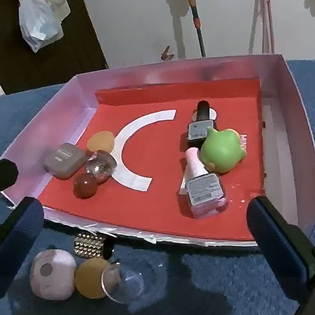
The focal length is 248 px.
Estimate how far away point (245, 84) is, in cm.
30.7
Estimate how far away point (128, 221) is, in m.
0.230
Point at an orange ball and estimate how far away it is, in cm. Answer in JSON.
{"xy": [92, 280], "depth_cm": 17.3}
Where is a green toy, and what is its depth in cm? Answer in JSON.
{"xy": [222, 150], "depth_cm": 22.6}
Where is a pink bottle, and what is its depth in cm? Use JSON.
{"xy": [200, 185], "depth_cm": 21.6}
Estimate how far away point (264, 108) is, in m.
0.297
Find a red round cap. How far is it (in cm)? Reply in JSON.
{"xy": [91, 177], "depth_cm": 26.3}
